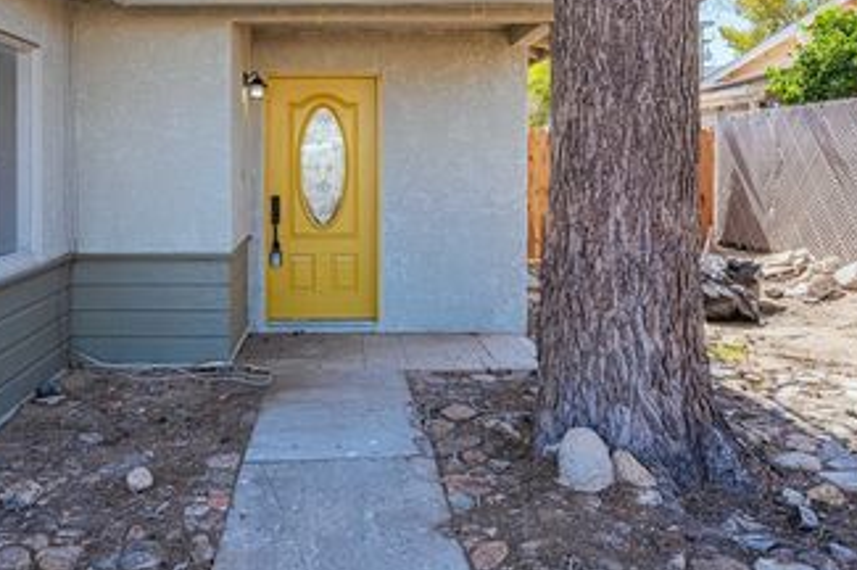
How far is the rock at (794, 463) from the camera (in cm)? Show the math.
Edges: (772, 457), (822, 464)
True size ≈ 26.3 cm
Apparent size = sqrt((822 - 772)^2 + (464 - 457)^2) = 50 px
Focal length ≈ 810 px
Depth = focal length * true size / apparent size = 810 * 26.3 / 50 = 426.1 cm
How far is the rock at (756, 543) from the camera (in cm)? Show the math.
Edges: (735, 540), (777, 540)
True size ≈ 17.6 cm
Apparent size = 777 - 735 = 42 px
Depth = focal length * true size / apparent size = 810 * 17.6 / 42 = 339.4 cm
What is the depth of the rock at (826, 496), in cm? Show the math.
Edges: (807, 490), (846, 502)
True size ≈ 19.3 cm
Apparent size = sqrt((846 - 807)^2 + (502 - 490)^2) = 41 px
Depth = focal length * true size / apparent size = 810 * 19.3 / 41 = 381.3 cm
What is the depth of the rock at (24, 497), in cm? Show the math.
Edges: (1, 502), (44, 487)
True size ≈ 21.8 cm
Apparent size = sqrt((44 - 1)^2 + (502 - 487)^2) = 46 px
Depth = focal length * true size / apparent size = 810 * 21.8 / 46 = 383.9 cm
